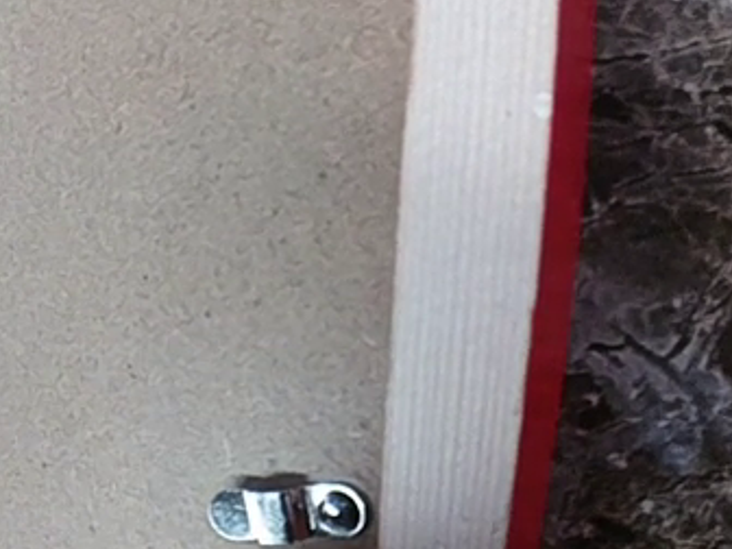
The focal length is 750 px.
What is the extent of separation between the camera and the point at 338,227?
92mm

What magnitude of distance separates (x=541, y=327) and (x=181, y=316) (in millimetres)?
53

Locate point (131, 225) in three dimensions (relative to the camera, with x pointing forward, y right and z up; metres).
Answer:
(0.107, -0.035, 0.007)

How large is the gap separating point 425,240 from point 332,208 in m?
0.019

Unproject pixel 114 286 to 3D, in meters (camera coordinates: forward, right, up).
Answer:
(0.110, -0.039, -0.002)

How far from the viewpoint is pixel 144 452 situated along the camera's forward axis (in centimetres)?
11.3

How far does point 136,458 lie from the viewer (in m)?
0.114

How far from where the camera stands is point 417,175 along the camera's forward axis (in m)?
0.076

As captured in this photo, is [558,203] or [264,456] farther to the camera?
[264,456]

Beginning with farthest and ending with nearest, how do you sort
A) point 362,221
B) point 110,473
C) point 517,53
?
point 110,473
point 362,221
point 517,53

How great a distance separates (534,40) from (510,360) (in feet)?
0.105

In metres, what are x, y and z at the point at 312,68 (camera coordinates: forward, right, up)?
(0.091, -0.007, 0.026)

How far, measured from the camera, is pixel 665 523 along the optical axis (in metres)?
0.088

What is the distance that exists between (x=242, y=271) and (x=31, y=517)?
0.074 meters

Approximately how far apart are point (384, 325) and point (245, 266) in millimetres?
21

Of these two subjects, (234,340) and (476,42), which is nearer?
(476,42)

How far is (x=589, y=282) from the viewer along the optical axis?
89 millimetres

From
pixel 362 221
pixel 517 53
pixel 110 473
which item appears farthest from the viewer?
pixel 110 473

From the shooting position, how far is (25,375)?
12.3 cm

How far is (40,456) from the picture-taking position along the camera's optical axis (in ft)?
0.410

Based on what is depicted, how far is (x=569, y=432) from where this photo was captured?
9.3 centimetres

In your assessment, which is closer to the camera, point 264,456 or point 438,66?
point 438,66
